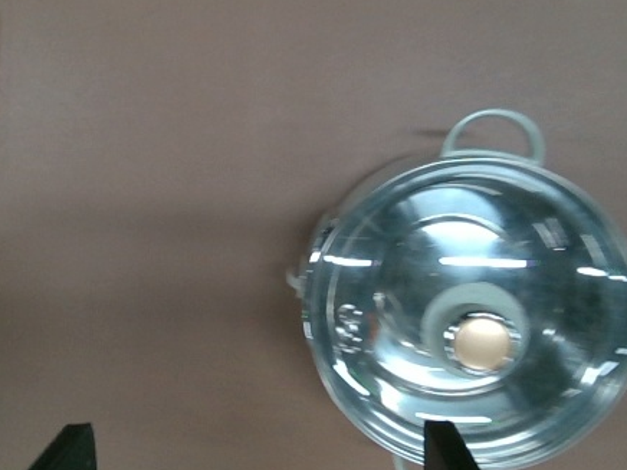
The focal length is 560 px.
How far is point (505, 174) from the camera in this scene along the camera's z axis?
41.3 centimetres

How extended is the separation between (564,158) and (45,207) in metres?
0.52

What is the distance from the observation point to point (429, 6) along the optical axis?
51.5 centimetres

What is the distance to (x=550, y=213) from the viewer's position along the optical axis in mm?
433

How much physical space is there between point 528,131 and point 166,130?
1.145 ft

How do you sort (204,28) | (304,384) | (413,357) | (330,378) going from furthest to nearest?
1. (304,384)
2. (204,28)
3. (413,357)
4. (330,378)

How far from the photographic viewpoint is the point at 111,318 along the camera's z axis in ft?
1.93

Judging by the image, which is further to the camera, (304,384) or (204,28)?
(304,384)

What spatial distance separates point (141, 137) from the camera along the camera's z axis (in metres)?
0.56

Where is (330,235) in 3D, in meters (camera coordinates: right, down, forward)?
(0.013, 0.000, 0.454)

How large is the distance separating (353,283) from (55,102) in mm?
360

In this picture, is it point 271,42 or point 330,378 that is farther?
point 271,42

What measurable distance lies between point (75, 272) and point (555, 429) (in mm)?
479

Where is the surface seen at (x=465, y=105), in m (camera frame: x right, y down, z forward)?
(0.141, -0.121, 0.523)

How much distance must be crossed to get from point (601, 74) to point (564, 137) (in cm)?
6.4

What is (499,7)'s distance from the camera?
1.668ft

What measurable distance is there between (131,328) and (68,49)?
29.6 centimetres

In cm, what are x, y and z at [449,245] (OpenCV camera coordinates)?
(12.1, 0.9, 50.3)

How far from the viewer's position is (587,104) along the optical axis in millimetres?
511

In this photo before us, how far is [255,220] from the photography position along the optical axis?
1.828ft

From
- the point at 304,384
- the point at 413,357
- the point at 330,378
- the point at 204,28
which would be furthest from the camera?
the point at 304,384

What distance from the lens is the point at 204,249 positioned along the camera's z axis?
22.30 inches
